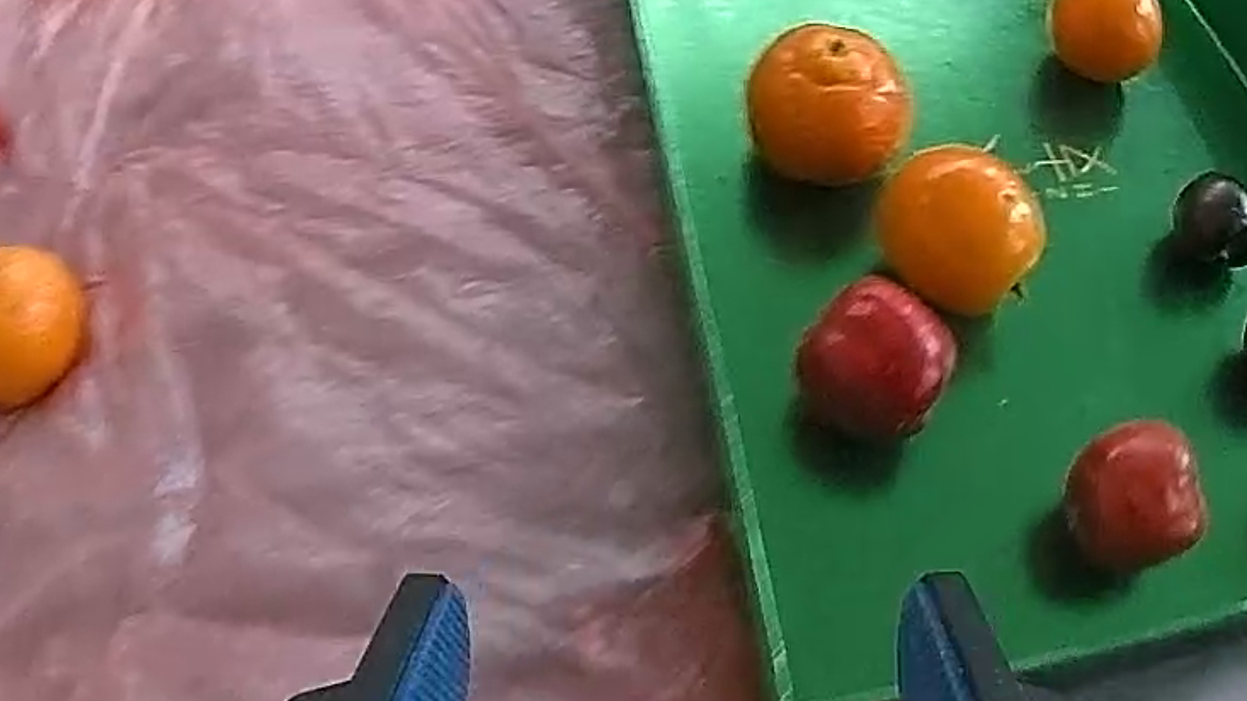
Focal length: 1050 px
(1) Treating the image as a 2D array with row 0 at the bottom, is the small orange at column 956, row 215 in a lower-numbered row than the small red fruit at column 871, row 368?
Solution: no
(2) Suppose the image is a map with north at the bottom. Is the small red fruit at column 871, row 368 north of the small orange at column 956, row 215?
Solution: yes
